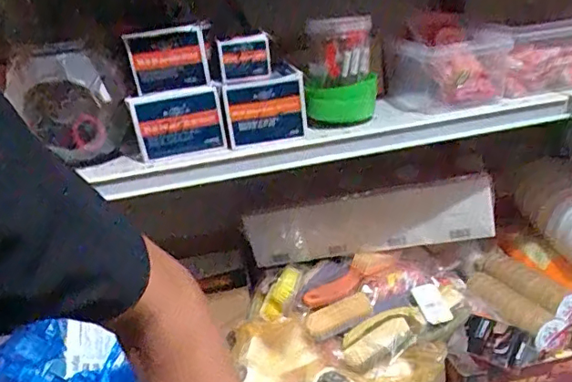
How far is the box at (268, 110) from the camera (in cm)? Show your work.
Edges: (223, 110), (304, 97)
Real size ≈ 10.3 cm
Size in pixels = √((304 − 223)² + (110 − 97)²) = 82 px
Focal length ≈ 520 px
Distance from the camera = focal length × real size / size in pixels = 520 × 10.3 / 82 = 65.3 cm
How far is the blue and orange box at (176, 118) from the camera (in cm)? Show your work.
Edges: (134, 131), (222, 113)
Real size ≈ 11.1 cm
Size in pixels = √((222 − 134)² + (131 − 113)²) = 90 px
Distance from the camera = focal length × real size / size in pixels = 520 × 11.1 / 90 = 64.1 cm
